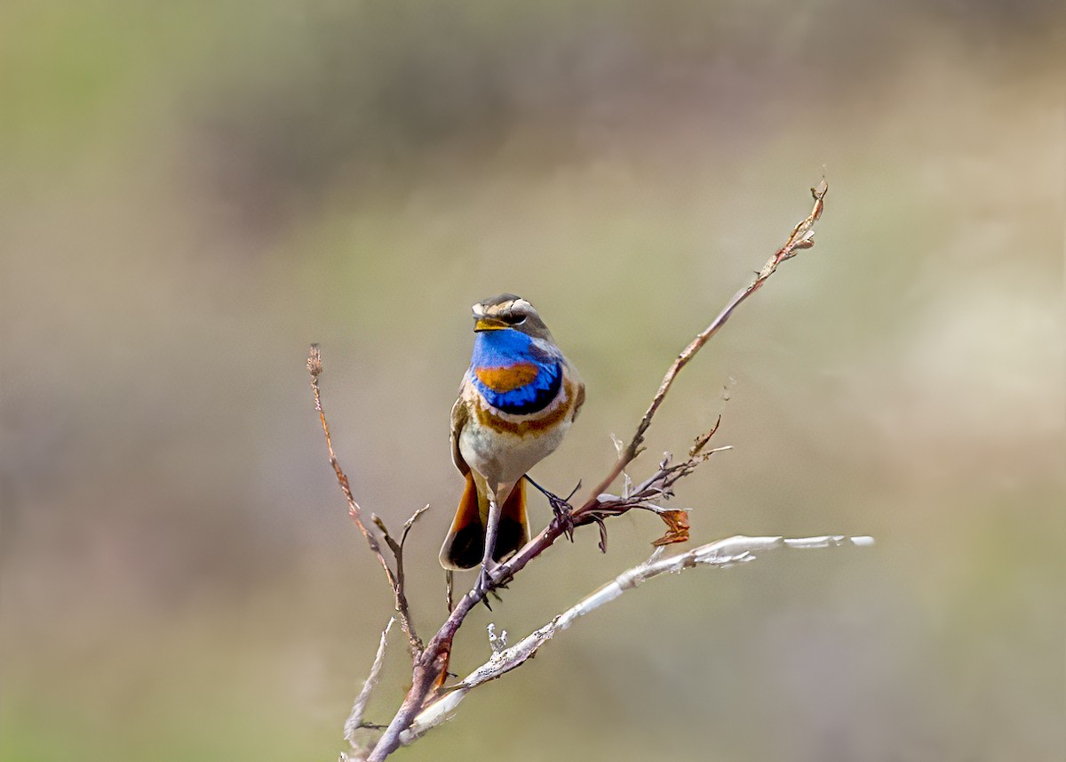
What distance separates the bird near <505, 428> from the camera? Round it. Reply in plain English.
Around 61 cm.
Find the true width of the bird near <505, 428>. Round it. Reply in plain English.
I'd estimate 4 cm.
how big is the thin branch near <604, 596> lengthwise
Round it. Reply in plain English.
It's about 18 cm long.
